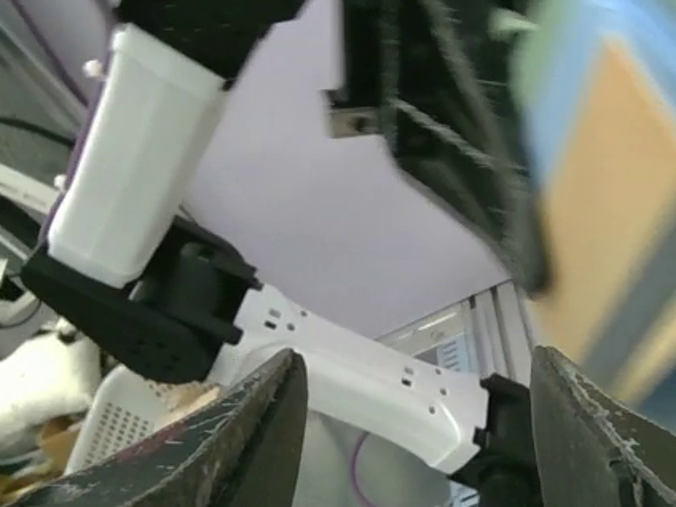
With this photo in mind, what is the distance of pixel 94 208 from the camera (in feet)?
1.31

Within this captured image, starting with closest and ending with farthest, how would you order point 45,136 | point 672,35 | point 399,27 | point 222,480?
1. point 222,480
2. point 672,35
3. point 399,27
4. point 45,136

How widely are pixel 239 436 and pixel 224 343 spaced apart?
0.37m

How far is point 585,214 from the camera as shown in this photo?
146 mm

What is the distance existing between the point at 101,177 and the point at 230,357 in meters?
0.15

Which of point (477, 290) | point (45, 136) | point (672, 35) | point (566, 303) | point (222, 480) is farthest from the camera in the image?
point (477, 290)

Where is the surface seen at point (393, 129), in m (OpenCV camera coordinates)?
(0.018, -0.039, 0.218)

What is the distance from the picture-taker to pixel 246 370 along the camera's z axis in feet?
1.56

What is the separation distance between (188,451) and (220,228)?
0.72 metres

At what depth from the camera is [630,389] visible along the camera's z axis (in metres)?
0.14

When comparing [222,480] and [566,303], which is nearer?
[222,480]

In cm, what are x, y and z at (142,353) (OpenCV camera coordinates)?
(-12.3, 6.4, 46.3)

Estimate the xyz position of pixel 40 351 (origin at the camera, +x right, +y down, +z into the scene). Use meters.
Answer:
(-0.936, 0.314, 2.340)

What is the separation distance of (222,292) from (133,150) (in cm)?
14.0

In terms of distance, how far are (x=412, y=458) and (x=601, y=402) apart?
2.114ft

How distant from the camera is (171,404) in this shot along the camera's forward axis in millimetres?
1008

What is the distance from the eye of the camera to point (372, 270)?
0.82 meters

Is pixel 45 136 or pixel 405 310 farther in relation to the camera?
pixel 405 310

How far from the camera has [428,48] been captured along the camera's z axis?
0.670 ft

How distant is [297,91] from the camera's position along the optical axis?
694 millimetres

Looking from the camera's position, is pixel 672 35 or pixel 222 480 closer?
pixel 222 480

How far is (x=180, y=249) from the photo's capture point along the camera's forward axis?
477 millimetres
